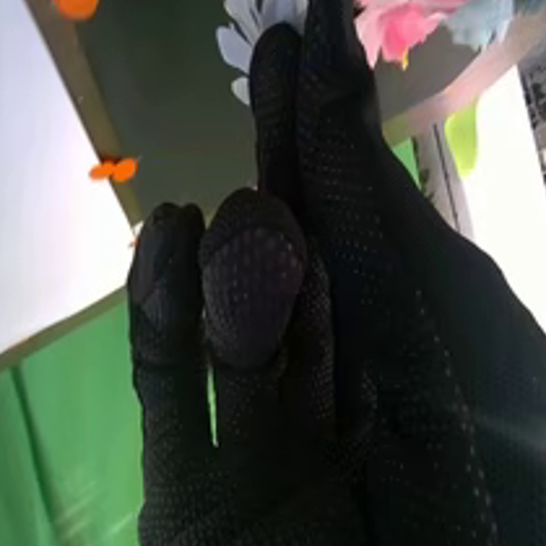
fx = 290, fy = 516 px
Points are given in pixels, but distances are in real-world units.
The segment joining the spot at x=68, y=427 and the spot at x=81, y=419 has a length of 4.2 centimeters.
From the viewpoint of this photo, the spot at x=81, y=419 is 108.8 centimeters away.
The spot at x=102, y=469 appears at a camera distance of 109.5 centimeters.
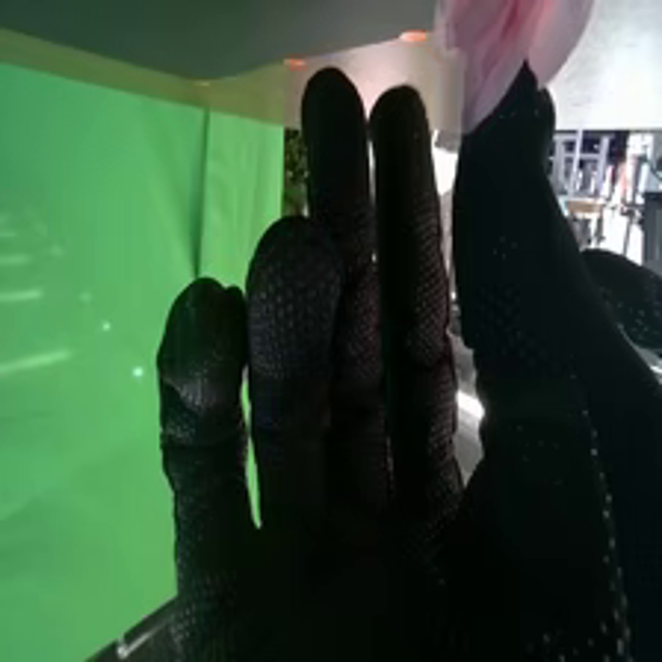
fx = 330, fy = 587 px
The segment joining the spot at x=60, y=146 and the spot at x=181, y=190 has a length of 31.9 centimeters.
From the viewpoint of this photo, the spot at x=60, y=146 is 86.9 centimeters away.
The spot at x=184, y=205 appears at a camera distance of 111.9 centimeters.
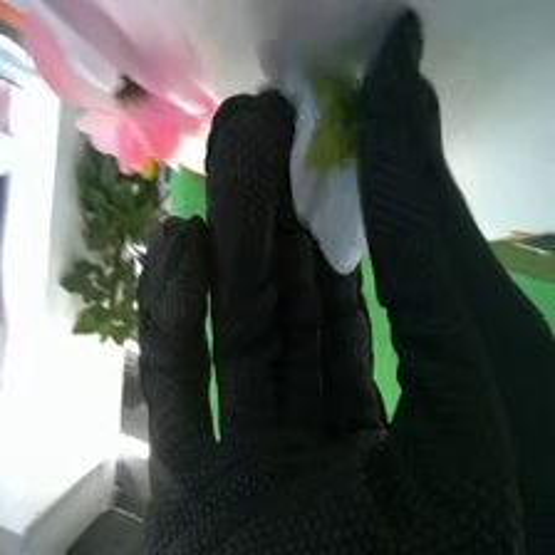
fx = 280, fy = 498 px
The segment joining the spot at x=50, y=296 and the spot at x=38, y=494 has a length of 109.4 centimeters.
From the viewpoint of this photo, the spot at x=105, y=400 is 327.1 centimeters away.
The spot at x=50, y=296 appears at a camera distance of 250.8 centimeters.
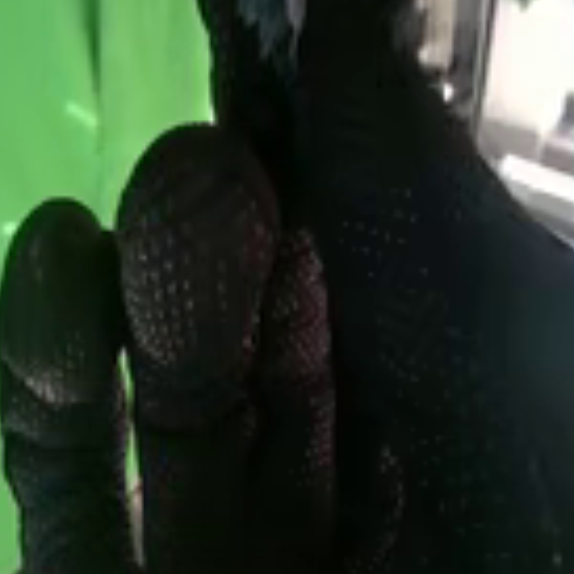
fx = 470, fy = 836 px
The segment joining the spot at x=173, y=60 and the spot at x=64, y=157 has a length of 32.3 centimeters.
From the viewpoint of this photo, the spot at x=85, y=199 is 112.1 centimeters away.
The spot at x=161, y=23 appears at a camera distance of 118.7 centimeters.
